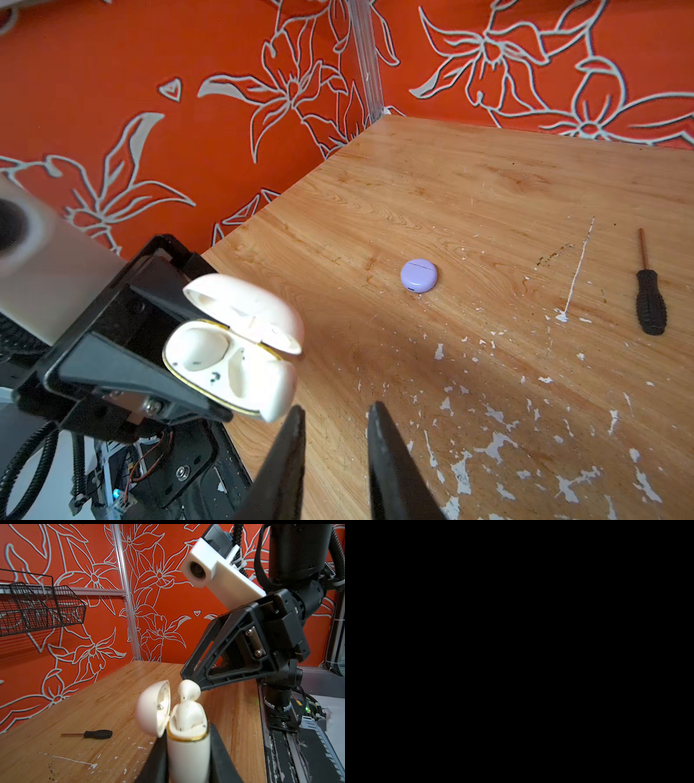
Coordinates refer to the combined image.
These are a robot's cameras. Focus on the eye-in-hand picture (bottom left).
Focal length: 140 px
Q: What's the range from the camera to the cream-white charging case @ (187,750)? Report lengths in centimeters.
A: 6.5 centimeters
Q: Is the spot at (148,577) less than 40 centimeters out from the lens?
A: No
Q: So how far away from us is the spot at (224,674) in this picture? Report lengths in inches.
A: 5.2 inches
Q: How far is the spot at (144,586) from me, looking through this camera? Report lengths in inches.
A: 33.7 inches
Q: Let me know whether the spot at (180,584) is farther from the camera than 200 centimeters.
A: No
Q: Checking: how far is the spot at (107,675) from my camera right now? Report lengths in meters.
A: 0.840 meters
